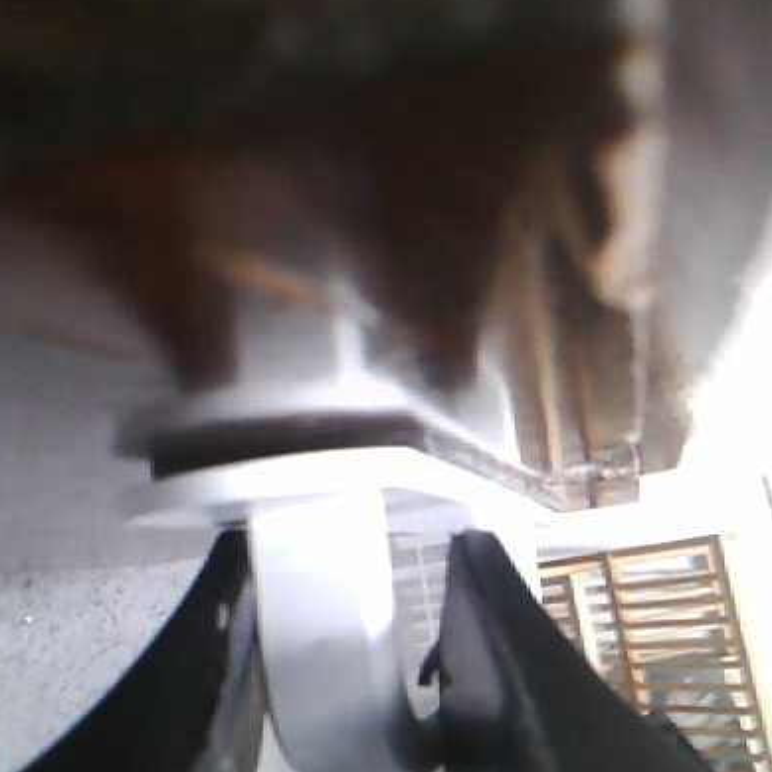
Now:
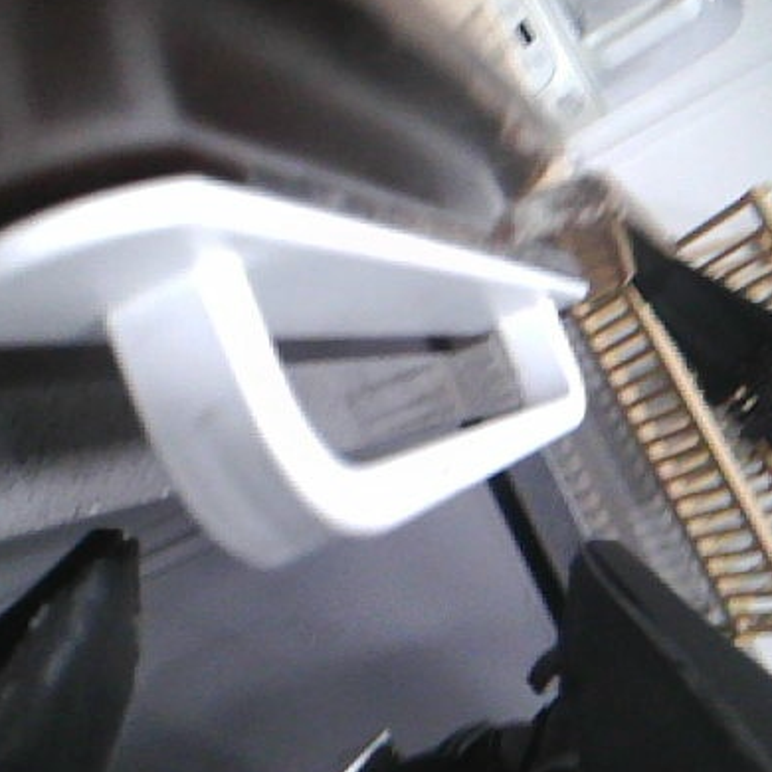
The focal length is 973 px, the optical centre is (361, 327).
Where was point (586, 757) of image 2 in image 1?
on the gripper
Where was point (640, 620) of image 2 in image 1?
on the gripper
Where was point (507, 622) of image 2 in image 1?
out of view
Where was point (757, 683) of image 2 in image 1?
on the gripper
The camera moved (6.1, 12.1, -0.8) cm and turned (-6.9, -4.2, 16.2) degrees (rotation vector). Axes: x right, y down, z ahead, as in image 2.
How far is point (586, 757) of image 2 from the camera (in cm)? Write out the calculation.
Match in image 1: it moves with the camera, so can't triangulate
Estimated depth ≈ 11.0 cm
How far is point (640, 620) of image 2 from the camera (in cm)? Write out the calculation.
Match in image 1: it moves with the camera, so can't triangulate
Estimated depth ≈ 9.3 cm
